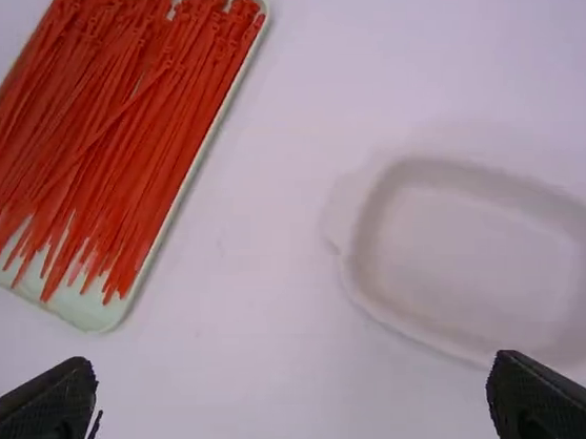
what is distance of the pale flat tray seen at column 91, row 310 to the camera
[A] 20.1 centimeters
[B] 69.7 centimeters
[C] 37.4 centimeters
[C]
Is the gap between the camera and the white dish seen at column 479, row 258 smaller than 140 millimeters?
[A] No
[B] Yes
[A]
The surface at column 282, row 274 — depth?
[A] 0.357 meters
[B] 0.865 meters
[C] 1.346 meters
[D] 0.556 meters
[A]
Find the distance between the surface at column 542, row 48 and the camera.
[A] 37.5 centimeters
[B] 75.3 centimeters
[A]
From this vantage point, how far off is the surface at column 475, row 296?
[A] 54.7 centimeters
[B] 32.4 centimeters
[B]
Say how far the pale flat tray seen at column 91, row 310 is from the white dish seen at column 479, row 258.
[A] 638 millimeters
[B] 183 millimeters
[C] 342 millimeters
[C]
